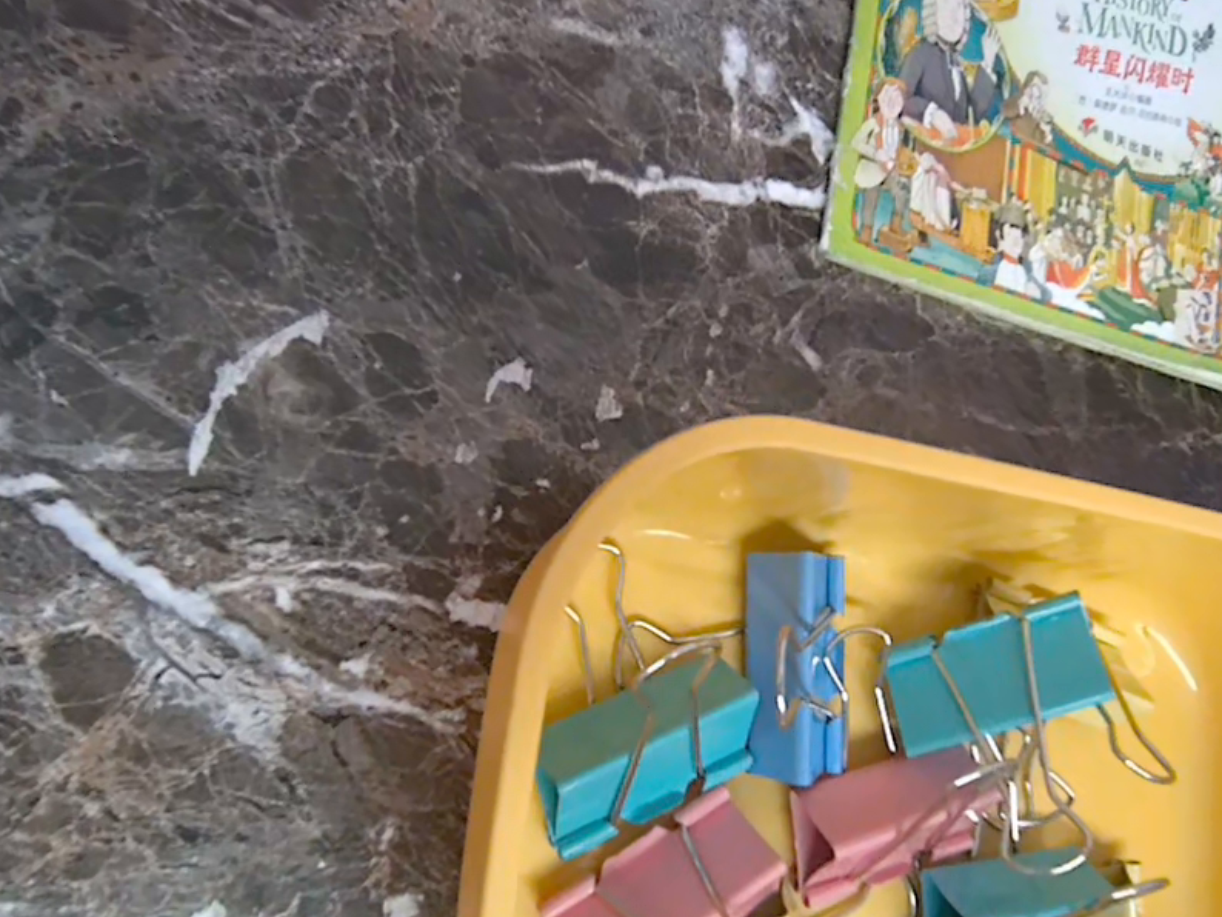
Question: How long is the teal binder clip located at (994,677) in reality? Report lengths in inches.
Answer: 2.1 inches.

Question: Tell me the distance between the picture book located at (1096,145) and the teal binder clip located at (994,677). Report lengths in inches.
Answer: Roughly 6.1 inches.

